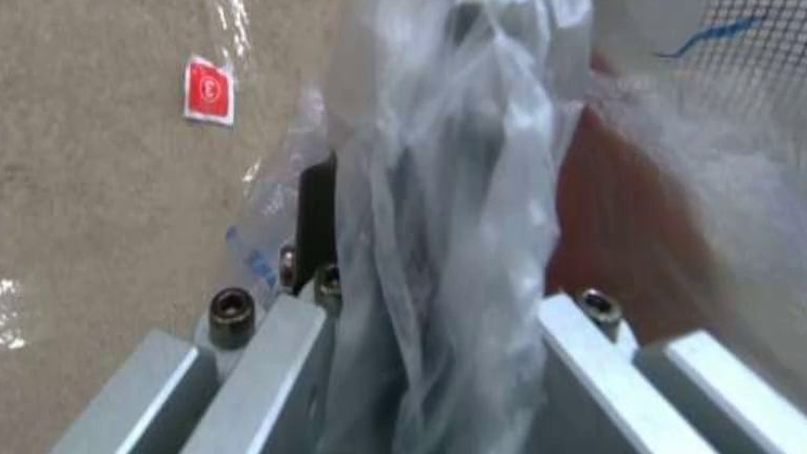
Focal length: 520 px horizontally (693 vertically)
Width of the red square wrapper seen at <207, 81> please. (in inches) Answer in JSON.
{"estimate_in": 1.8}

